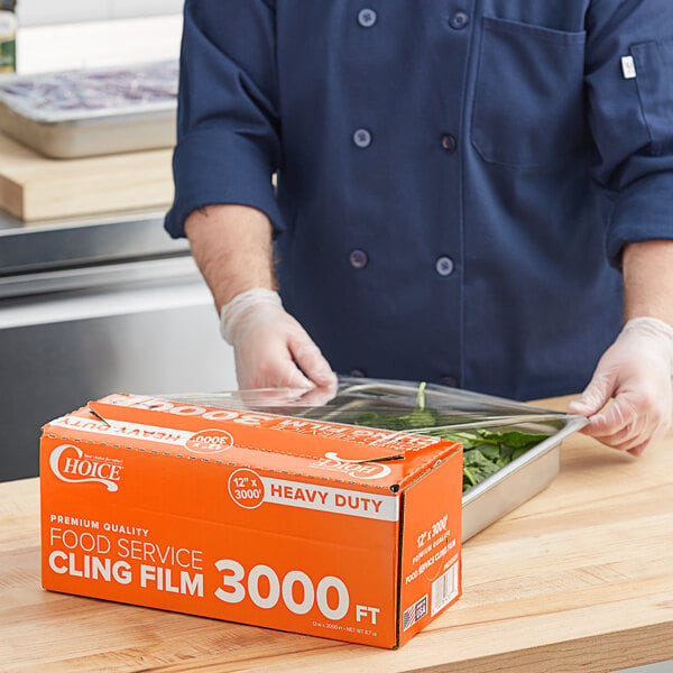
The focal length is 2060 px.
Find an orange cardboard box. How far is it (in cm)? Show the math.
Pixel: (252, 516)
Edges: (44, 489), (458, 546)
Size in the image = √((458 − 44)² + (546 − 489)²) = 418 px
Physical size ≈ 32.7 cm
Distance = focal length × physical size ÷ size in the image = 2060 × 32.7 ÷ 418 = 161.2 cm
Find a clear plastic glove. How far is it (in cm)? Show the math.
Pixel: (272, 344)
Edges: (228, 303), (331, 387)
Size in the image = √((331 − 228)² + (387 − 303)²) = 133 px
Physical size ≈ 13.0 cm
Distance = focal length × physical size ÷ size in the image = 2060 × 13.0 ÷ 133 = 201.4 cm
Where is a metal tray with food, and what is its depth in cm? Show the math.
Pixel: (439, 412)
Edges: (173, 398), (556, 462)
Size in the image = √((556 − 173)² + (462 − 398)²) = 388 px
Physical size ≈ 34.4 cm
Distance = focal length × physical size ÷ size in the image = 2060 × 34.4 ÷ 388 = 182.6 cm
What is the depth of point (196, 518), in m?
1.609
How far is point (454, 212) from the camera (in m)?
2.185
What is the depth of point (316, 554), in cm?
158.3
